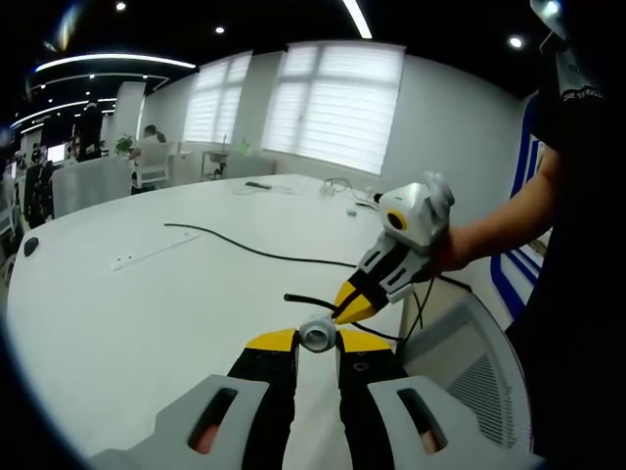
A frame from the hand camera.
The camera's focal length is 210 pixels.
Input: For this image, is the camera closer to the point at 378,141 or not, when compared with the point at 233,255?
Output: No.
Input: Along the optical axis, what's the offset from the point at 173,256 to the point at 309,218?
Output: 0.47 m.
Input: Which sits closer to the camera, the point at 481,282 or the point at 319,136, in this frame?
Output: The point at 481,282.
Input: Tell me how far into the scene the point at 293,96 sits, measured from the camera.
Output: 2.42 m.
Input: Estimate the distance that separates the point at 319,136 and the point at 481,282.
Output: 2.63 m.
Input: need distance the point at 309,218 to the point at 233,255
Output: 0.45 m.
